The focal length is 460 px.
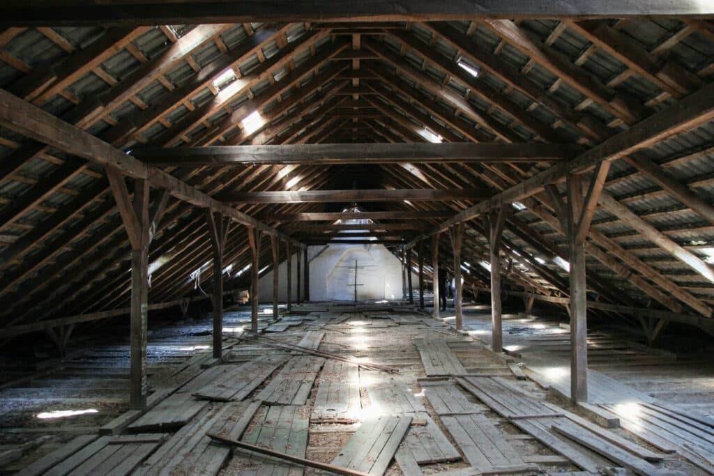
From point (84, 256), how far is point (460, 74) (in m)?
6.58

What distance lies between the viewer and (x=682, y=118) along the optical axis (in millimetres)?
4215

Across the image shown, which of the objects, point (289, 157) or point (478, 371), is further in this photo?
point (478, 371)

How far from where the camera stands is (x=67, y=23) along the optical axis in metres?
3.02

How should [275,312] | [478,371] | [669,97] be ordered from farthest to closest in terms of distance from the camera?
[275,312], [478,371], [669,97]

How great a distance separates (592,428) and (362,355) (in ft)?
17.2

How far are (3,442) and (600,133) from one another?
7.83m

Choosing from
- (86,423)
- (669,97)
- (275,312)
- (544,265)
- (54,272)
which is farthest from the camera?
(275,312)

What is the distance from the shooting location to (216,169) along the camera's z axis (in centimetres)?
856

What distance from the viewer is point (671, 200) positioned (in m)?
5.84

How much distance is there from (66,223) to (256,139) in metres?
3.23

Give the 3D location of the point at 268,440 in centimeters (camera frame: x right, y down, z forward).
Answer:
(-96, 219, 496)

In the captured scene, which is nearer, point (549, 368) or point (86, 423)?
point (86, 423)

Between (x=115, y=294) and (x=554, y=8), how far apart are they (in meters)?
10.1

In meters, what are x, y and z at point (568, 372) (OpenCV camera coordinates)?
(3.70, 2.35, 8.02)

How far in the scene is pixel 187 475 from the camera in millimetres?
4109

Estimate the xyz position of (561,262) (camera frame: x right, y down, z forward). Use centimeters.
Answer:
(441, 53, 990)

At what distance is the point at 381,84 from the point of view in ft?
28.0

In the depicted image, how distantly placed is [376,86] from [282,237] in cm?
1029

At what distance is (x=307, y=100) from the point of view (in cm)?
851

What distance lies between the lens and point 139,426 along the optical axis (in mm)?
5320

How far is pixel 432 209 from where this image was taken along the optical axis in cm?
1456

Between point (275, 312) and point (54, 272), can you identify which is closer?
point (54, 272)
